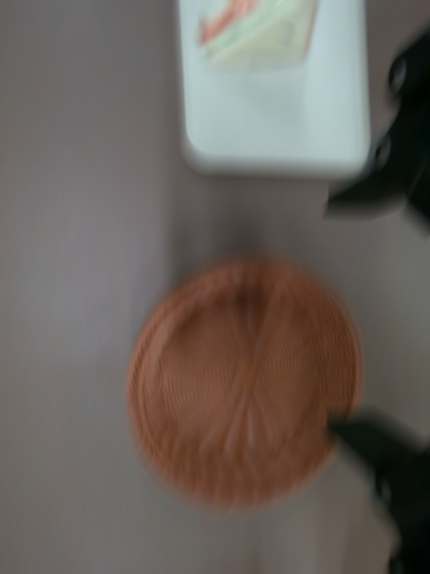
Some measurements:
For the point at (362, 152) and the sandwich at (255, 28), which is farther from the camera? It would be the point at (362, 152).
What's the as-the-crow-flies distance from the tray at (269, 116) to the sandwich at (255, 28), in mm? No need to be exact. They're about 98 millimetres apart.
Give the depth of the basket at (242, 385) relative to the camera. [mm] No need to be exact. Somewhere near 443 millimetres.
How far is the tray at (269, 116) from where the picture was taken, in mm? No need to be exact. Roughly 462 millimetres from the viewpoint.
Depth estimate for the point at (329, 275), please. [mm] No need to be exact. Roughly 488 millimetres from the viewpoint.
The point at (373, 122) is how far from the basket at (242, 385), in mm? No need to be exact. Around 419 millimetres.
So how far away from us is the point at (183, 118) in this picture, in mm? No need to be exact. It's 434 millimetres away.
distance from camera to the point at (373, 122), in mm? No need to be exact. That's 505 millimetres.
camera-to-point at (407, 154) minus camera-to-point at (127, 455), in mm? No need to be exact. Just about -328 millimetres.
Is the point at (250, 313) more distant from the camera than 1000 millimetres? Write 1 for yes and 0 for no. 0
